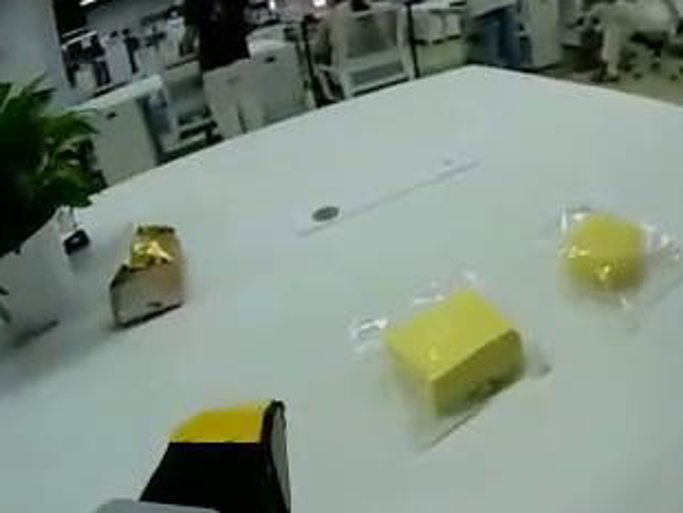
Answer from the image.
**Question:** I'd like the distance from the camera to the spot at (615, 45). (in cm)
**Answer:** approx. 317.9 centimeters

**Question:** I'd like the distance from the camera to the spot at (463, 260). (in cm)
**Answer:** approx. 49.3 centimeters

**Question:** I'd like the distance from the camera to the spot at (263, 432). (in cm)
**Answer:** approx. 10.2 centimeters

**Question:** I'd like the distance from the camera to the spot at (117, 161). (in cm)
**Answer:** approx. 287.3 centimeters

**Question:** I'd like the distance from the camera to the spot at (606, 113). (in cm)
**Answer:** approx. 74.6 centimeters

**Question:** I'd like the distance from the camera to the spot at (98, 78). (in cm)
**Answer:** approx. 457.9 centimeters

